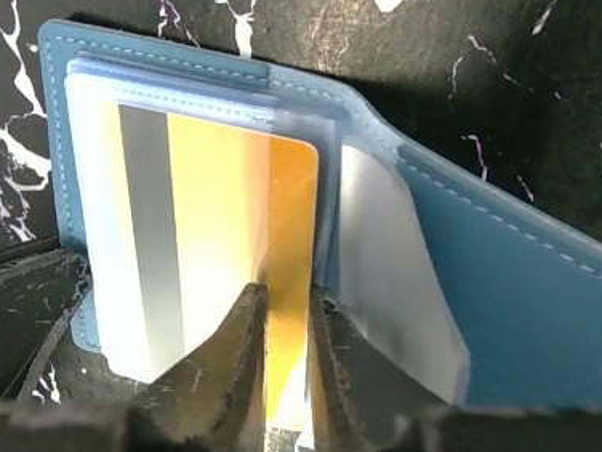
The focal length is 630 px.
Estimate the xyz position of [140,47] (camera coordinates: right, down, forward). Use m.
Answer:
(-0.037, -0.041, 0.142)

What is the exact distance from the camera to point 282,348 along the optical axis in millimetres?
150

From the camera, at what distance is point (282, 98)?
5.05 inches

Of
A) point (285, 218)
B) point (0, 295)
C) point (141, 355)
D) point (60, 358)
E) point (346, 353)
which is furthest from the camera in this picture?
point (60, 358)

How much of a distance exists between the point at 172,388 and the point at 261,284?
6.3cm

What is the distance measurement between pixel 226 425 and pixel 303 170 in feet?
0.217

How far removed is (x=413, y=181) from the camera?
0.117m

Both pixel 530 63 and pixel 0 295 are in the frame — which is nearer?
pixel 530 63

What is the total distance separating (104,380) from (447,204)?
0.148m

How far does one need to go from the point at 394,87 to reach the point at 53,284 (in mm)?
105

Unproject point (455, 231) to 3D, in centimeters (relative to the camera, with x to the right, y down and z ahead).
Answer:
(2.8, 0.1, 11.5)

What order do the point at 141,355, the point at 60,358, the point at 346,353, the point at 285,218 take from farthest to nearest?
the point at 60,358 → the point at 141,355 → the point at 285,218 → the point at 346,353

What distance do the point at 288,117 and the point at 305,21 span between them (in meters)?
0.021

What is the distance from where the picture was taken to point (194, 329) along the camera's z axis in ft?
0.551

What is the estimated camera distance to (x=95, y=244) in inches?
6.51

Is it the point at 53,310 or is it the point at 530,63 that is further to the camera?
the point at 53,310

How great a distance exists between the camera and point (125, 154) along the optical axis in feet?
0.473

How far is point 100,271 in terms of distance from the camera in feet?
0.559

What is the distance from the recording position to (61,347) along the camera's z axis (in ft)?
0.699

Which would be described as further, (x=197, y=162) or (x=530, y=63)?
(x=197, y=162)

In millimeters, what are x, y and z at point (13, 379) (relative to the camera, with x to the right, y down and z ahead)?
(-77, 41, 167)

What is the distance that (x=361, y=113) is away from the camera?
12.6 centimetres

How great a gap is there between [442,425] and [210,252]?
119mm
